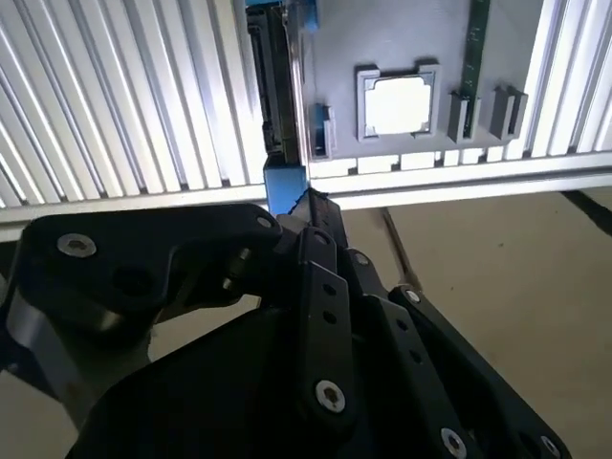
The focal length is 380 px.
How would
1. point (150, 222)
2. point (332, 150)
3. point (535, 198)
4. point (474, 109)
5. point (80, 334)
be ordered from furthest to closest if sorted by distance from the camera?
point (535, 198) → point (332, 150) → point (474, 109) → point (150, 222) → point (80, 334)

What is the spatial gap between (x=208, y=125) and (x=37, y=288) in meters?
0.285

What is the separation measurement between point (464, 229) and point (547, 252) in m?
0.327

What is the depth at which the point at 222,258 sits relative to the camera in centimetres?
10.2

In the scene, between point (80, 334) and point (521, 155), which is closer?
point (80, 334)

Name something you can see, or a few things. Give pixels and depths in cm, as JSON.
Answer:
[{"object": "disk", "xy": [277, 90], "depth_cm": 16.1}, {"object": "square processor chip", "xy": [397, 104], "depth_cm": 29.5}]

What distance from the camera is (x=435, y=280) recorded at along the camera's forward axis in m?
1.419

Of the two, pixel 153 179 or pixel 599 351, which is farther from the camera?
pixel 599 351

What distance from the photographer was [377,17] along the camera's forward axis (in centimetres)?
27.4

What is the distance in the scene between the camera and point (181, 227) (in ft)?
0.303

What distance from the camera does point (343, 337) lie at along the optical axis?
3.18 inches

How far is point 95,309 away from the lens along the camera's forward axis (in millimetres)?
65

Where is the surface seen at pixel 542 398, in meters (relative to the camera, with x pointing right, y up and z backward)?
(1.138, -0.814, -1.787)

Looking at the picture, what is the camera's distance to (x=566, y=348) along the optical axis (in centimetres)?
160.1

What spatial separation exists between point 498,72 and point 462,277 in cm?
124.1

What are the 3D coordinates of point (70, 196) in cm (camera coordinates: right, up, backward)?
(-23.0, 3.1, -36.9)

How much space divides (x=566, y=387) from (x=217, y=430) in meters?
2.193

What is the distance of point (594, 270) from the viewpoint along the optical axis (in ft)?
4.519
